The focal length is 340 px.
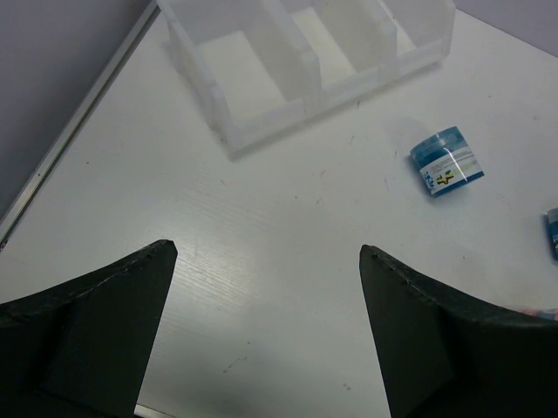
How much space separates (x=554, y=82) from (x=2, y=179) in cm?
79.9

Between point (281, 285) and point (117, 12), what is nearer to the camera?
point (281, 285)

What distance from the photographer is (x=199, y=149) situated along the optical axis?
413mm

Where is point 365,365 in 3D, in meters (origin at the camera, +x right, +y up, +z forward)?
(0.097, -0.171, 0.379)

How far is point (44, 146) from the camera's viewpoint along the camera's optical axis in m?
0.398

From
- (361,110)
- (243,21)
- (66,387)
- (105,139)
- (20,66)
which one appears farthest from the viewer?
(361,110)

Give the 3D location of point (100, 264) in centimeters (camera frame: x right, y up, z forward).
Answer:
(-18.8, -5.5, 35.8)

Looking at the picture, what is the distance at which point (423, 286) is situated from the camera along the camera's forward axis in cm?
9.8

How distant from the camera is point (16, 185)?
1.240ft

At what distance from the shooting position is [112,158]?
1.282 feet

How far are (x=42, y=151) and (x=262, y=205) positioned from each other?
0.875ft

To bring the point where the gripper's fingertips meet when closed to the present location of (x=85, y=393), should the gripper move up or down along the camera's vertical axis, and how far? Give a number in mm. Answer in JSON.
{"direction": "down", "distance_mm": 27}

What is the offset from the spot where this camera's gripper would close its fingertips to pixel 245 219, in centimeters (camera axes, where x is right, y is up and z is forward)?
(-3.3, 0.8, 25.0)

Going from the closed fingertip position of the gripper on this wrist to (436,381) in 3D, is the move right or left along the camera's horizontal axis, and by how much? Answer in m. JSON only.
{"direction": "right", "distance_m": 0.044}

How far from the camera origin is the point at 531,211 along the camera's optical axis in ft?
1.572

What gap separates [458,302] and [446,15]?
0.511 m

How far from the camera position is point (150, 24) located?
45.6 centimetres

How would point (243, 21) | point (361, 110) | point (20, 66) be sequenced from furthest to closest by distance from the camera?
point (361, 110), point (243, 21), point (20, 66)

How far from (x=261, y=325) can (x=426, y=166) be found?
0.907 ft

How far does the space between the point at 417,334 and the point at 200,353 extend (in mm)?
308

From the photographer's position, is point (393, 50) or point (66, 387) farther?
point (393, 50)

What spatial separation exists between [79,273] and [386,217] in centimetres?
35.7

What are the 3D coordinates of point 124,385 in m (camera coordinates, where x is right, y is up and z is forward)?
(-0.047, -0.053, 0.103)

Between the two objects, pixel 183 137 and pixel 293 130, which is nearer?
pixel 183 137

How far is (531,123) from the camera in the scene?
1.724 feet

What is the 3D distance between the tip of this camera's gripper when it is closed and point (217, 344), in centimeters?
24.8

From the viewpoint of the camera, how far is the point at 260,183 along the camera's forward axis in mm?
415
